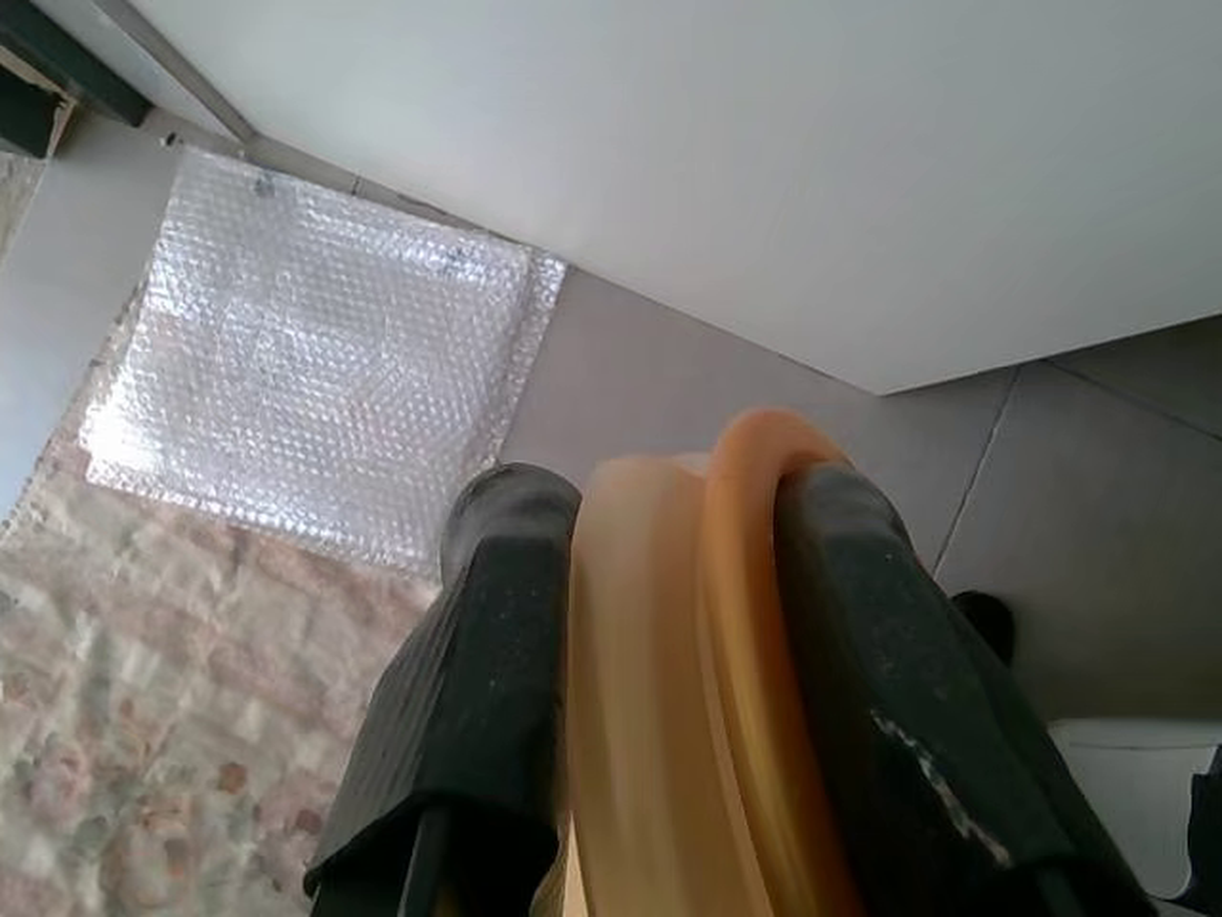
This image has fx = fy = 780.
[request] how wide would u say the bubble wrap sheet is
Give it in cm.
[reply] Best guess: 31.1 cm.
